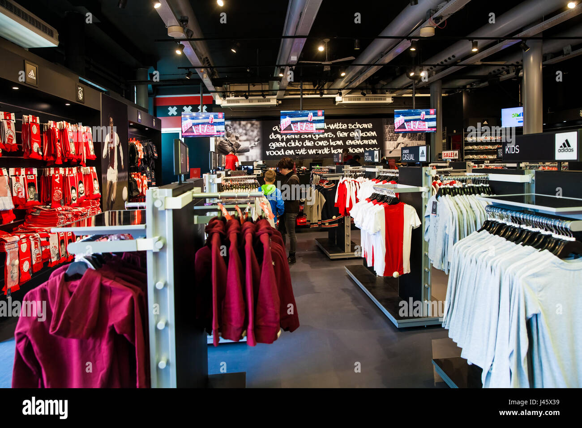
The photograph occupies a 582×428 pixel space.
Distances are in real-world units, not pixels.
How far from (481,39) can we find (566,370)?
6563mm

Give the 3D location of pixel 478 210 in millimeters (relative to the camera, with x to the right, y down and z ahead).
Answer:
(1807, -32, 3641)

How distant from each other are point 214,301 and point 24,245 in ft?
11.5

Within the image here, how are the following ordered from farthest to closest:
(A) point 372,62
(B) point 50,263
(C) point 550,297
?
(A) point 372,62 → (B) point 50,263 → (C) point 550,297

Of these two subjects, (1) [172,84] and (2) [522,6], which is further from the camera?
(1) [172,84]

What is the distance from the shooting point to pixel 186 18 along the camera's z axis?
6121 mm

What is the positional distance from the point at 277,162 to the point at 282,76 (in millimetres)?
3570

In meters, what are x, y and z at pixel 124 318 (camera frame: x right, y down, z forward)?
(-0.68, 0.43, 1.54)

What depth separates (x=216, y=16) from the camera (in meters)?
7.86

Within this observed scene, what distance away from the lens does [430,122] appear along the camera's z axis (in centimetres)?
1043

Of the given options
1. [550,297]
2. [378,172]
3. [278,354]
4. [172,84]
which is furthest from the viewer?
[172,84]

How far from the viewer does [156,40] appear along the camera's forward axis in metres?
6.38

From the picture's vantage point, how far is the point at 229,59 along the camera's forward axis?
11.1 meters

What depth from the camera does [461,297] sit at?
7.38 feet

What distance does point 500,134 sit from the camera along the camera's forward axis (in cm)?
1224

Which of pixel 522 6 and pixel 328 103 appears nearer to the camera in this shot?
pixel 522 6

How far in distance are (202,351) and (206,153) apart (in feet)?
38.0

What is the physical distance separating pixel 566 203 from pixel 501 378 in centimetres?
99

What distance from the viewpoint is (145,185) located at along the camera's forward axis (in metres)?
9.40

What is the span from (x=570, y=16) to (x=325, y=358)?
22.4 feet

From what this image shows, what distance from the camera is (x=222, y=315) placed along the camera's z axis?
6.23 feet

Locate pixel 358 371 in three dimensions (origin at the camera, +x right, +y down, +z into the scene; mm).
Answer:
(555, 1300, 3109)

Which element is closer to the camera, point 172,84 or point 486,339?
point 486,339
